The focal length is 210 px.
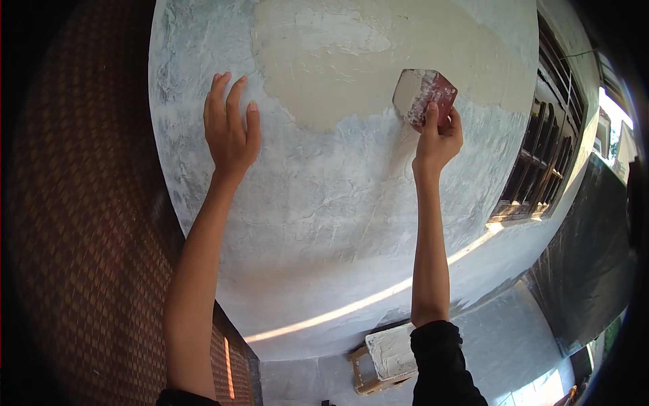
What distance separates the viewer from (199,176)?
0.325 metres

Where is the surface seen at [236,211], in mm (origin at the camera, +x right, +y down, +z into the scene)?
(-173, 7, 385)

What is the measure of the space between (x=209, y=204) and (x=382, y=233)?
39.1 cm

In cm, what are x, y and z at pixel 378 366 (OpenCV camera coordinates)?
(27.1, 78.4, 78.3)

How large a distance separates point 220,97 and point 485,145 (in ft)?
1.842

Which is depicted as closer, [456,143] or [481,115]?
[456,143]

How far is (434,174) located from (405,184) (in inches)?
5.42

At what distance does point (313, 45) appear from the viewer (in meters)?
0.232

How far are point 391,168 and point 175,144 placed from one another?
403 mm

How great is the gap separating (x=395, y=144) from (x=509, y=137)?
1.310 feet

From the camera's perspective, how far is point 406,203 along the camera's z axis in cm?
44.5

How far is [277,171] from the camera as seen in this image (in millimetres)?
352

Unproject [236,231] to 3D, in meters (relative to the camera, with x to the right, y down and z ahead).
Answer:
(-0.187, 0.050, 0.415)

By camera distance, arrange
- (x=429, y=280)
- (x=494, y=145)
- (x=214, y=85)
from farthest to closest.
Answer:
(x=494, y=145)
(x=429, y=280)
(x=214, y=85)

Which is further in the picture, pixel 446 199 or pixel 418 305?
pixel 446 199

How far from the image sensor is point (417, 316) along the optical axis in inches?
11.56

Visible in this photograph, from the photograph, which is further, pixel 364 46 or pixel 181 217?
pixel 181 217

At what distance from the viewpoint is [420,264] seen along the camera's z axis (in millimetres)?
301

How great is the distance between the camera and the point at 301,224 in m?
0.431

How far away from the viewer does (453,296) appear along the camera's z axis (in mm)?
971

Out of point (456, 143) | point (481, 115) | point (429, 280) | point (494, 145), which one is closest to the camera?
point (456, 143)

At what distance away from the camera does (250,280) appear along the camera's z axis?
52.7cm

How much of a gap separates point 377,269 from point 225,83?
0.598 meters
